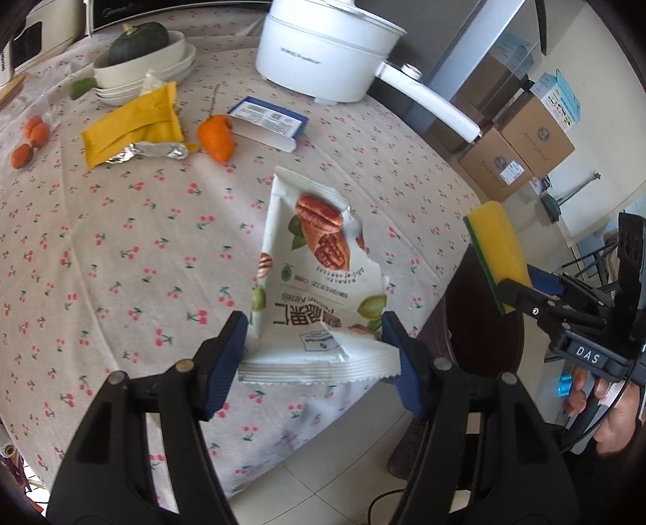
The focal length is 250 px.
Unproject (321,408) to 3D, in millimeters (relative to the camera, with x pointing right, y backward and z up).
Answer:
(7, -178, -128)

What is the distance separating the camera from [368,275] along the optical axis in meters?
0.128

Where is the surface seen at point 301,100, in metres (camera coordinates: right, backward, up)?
(-0.018, -0.345, 0.246)

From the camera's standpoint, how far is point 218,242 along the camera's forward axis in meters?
0.209

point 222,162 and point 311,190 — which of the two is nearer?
point 311,190

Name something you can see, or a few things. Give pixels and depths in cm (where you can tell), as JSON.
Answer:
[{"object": "orange peel", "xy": [218, 137], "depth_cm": 21.6}, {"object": "blue-and-white box", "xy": [268, 121], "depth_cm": 25.6}, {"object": "squash", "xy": [139, 44]}, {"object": "cherry-print tablecloth", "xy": [121, 242], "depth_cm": 17.5}, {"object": "white pecan snack wrapper", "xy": [319, 279], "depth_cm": 11.8}, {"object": "white electric pot", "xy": [326, 49], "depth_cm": 26.4}]

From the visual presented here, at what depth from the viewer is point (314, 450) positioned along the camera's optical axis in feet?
1.322

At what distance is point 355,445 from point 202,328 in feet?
1.600

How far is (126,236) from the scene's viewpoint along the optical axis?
18.0 centimetres

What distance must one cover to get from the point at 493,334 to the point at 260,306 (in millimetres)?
519

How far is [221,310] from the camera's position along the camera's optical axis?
0.606 feet

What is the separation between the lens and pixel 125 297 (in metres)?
0.159

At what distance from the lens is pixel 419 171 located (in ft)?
1.151

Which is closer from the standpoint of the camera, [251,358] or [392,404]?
[251,358]

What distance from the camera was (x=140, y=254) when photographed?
179 millimetres

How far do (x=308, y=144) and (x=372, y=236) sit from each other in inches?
5.65

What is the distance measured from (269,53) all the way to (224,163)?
0.760 ft

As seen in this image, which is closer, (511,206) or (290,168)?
(290,168)
